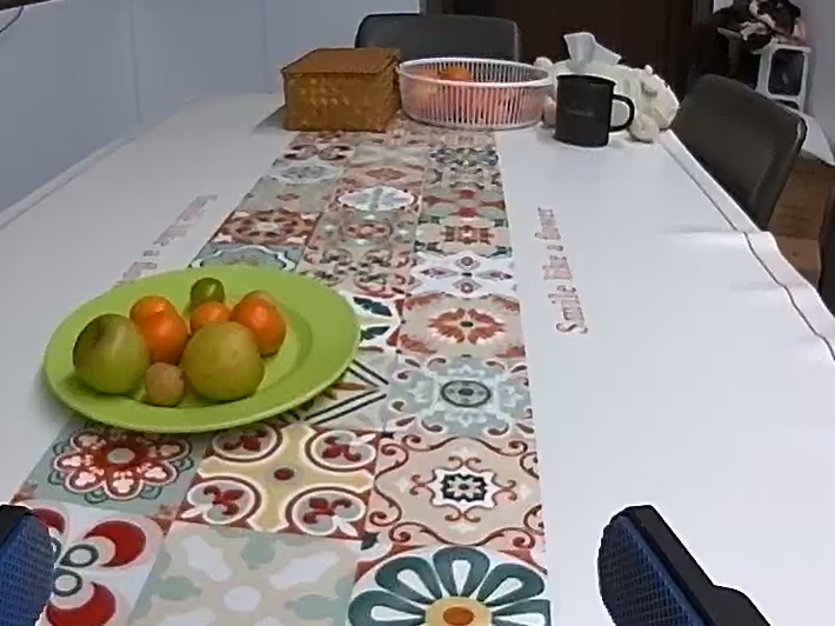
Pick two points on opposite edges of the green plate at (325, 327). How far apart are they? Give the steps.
Actual span ≈ 21.3 cm
Edges: (45, 359), (357, 340)
Span in the image = √((357 - 45)² + (359 - 340)²) = 313 px
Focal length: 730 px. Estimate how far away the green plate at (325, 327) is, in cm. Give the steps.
Depth = focal length × actual span / span in the image = 730 × 21.3 / 313 = 49.7 cm
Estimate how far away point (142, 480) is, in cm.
38.8
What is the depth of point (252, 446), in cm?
41.5
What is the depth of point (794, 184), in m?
1.80
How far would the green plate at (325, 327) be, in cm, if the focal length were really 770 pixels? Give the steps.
Depth = focal length × actual span / span in the image = 770 × 21.3 / 313 = 52.4 cm
